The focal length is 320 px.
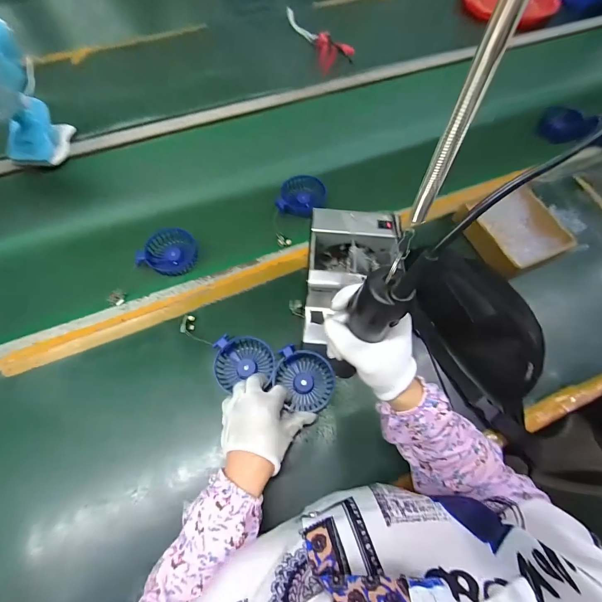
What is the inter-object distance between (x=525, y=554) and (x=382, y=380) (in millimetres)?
150

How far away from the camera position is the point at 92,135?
735 mm

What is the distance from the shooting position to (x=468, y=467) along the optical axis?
0.334 m

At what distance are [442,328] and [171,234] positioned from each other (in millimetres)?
506

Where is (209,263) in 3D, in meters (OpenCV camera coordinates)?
(-0.227, -0.093, 0.787)

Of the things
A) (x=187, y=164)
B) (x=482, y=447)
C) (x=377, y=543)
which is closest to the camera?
(x=377, y=543)

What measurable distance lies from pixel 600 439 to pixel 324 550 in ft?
2.838

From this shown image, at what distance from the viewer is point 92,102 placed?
0.905 metres

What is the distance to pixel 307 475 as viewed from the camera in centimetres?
43.9

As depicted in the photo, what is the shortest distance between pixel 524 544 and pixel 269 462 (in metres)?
0.252

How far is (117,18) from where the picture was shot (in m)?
2.018

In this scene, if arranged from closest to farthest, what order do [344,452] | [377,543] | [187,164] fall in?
[377,543]
[344,452]
[187,164]

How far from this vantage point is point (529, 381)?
17.67 inches

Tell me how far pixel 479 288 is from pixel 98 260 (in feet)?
2.352

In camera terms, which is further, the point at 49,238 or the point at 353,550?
the point at 49,238

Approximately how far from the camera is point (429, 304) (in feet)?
1.726

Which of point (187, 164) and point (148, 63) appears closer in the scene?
point (187, 164)

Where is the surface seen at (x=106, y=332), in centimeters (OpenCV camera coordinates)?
(-31.8, 5.1, 51.5)

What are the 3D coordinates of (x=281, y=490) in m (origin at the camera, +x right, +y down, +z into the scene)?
(-0.027, 0.263, 0.437)

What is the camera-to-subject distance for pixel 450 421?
337 mm

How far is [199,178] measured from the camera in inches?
28.84

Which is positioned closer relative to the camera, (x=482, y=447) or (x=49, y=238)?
(x=482, y=447)

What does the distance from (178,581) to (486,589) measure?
297 mm
